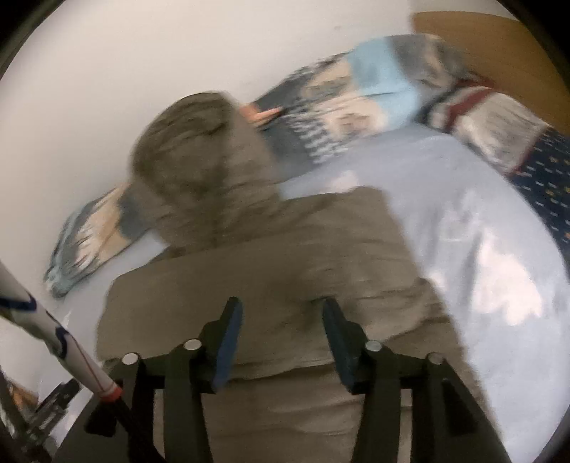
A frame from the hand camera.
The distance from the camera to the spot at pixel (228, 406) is sixteen centimetres.
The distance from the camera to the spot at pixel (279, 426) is fourteen centimetres.
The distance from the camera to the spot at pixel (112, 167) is seventy-nine centimetres.
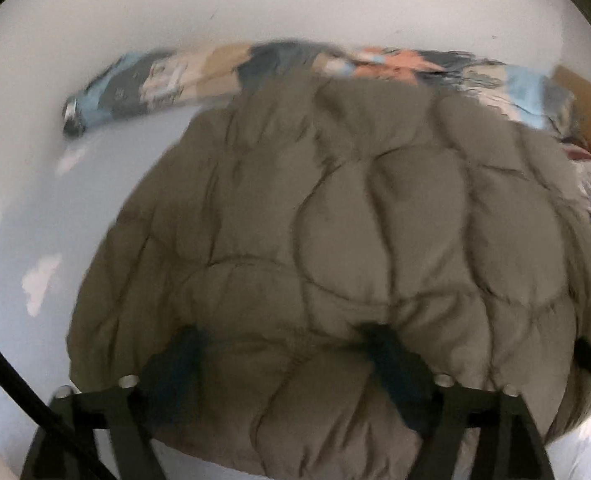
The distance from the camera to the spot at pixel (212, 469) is twelve centimetres.
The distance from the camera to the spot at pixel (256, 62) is fifty-two centimetres.
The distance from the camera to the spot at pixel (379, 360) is nine centimetres.
